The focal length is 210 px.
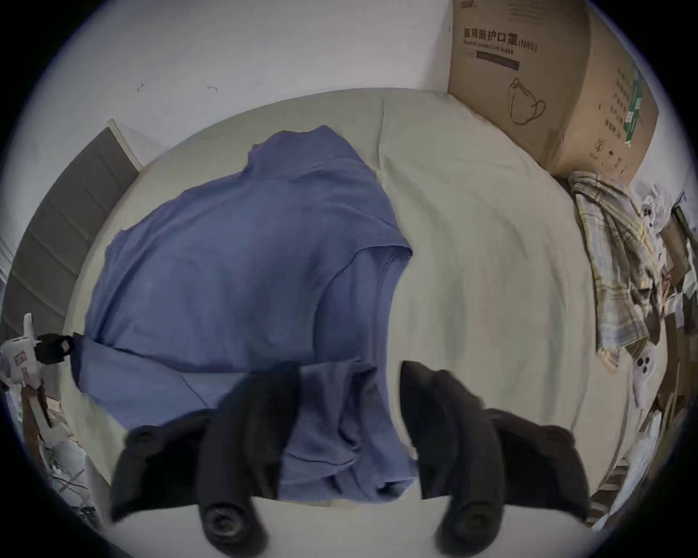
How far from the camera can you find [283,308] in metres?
0.173

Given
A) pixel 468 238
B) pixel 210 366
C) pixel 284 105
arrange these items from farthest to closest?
pixel 284 105
pixel 468 238
pixel 210 366

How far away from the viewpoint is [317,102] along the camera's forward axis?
0.466 meters

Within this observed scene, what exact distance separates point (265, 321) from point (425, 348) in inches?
5.35

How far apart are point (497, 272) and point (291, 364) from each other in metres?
0.209

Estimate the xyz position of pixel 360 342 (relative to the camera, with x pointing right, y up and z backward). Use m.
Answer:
(0.009, -0.048, -0.153)

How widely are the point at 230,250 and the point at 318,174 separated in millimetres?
144

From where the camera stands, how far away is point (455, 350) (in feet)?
0.474

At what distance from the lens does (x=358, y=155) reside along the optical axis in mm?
277

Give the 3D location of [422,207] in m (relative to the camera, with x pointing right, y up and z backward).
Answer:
(0.084, 0.082, -0.216)

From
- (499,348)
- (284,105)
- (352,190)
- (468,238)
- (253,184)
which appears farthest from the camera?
(284,105)

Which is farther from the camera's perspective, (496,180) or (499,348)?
(496,180)

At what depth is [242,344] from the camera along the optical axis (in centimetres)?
16.0

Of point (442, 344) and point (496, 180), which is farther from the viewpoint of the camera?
point (496, 180)

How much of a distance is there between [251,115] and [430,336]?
803 millimetres

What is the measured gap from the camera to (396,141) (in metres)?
0.295

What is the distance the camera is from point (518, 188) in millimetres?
231

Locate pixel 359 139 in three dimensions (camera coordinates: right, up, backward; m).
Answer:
(0.018, 0.244, -0.307)

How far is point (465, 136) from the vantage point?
31.0cm

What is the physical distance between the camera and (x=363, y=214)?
205 millimetres

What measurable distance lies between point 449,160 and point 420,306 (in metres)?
0.251

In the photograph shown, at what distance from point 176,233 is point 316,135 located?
28.9cm

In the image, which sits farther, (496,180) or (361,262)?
(496,180)
